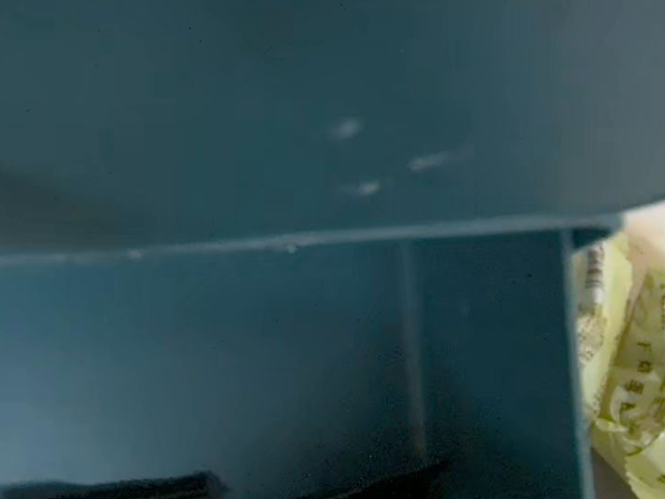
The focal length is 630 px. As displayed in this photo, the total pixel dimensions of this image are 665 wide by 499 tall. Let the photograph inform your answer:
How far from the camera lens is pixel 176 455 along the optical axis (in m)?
0.144

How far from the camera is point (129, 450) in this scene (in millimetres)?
142

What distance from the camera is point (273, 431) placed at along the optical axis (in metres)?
0.151

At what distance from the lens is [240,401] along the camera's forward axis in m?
0.150

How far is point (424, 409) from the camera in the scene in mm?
158

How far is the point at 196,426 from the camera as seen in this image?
147 mm

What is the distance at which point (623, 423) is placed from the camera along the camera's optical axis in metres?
0.236

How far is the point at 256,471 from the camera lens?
0.148 m

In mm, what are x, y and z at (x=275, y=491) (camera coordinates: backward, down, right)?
(-148, 55, -14)

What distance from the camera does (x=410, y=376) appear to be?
0.161 meters
